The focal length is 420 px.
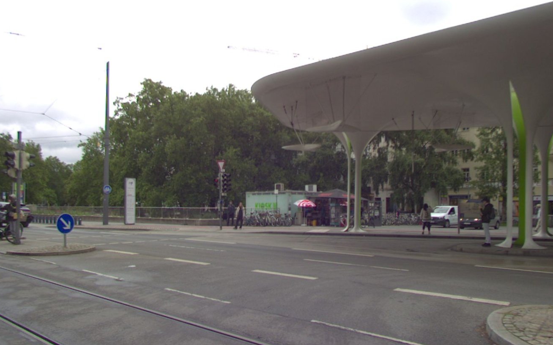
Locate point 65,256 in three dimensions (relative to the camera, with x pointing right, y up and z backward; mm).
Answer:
(-5890, -2264, -11440)

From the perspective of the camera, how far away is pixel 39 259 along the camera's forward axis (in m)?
10.4

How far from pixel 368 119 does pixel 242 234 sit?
31.0 ft

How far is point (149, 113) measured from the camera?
73.8m

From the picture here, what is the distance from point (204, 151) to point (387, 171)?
25633mm

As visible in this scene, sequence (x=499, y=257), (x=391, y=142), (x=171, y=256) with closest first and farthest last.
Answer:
(x=171, y=256) → (x=499, y=257) → (x=391, y=142)

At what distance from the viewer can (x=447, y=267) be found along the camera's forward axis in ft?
34.3

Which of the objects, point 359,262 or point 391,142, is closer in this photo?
point 359,262

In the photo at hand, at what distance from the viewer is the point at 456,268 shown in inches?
407

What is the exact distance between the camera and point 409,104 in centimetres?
2283

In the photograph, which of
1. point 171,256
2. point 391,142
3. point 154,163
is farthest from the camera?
point 154,163

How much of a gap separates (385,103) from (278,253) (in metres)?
12.5

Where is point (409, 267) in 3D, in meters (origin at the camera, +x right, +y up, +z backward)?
(3.28, -2.28, -10.46)

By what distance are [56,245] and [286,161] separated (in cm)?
6495

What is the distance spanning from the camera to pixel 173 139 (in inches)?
2425

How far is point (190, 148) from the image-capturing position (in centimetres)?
6849

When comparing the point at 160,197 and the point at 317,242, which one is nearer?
the point at 317,242

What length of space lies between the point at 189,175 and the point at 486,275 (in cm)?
5507

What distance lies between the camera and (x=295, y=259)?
11525mm

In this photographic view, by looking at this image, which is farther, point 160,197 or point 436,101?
point 160,197

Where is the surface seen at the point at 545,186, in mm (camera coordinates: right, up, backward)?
(32156, -1671, -51793)

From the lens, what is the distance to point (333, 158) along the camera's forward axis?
57838 mm

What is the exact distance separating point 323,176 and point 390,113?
127 ft
